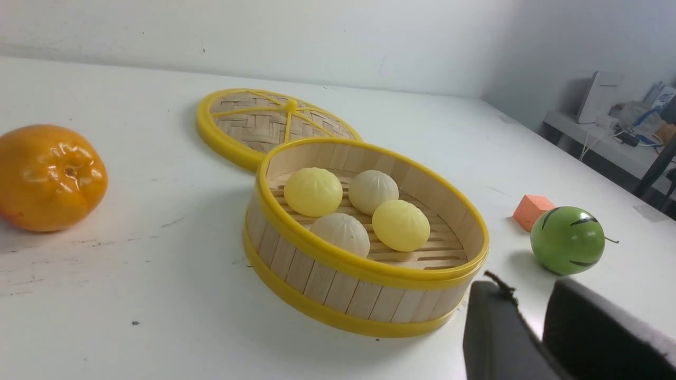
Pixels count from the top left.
Input: Please tell me the depth of the basket at x=338, y=291 as seen from the camera.
[1] 16.4 centimeters [2] 35.7 centimeters
Output: [2] 35.7 centimeters
Input: Please tell me the depth of the spot at pixel x=522, y=166 as seen from the camera.
[1] 85.0 centimeters [2] 45.5 centimeters [3] 158.8 centimeters [4] 24.4 centimeters
Output: [1] 85.0 centimeters
Input: Please tell me the depth of the spot at pixel x=253, y=100 as seen from the camera.
[1] 202.6 centimeters [2] 63.0 centimeters [3] 113.0 centimeters
Output: [2] 63.0 centimeters
Input: Please tell me the depth of the spot at pixel x=322, y=336 as seen from the camera.
[1] 9.3 centimeters [2] 36.2 centimeters [3] 18.3 centimeters [4] 4.7 centimeters
Output: [2] 36.2 centimeters
Input: Please tell me the depth of the spot at pixel x=387, y=60 as seen from the camera.
[1] 46.9 centimeters [2] 23.9 centimeters [3] 92.1 centimeters [4] 12.2 centimeters
Output: [3] 92.1 centimeters
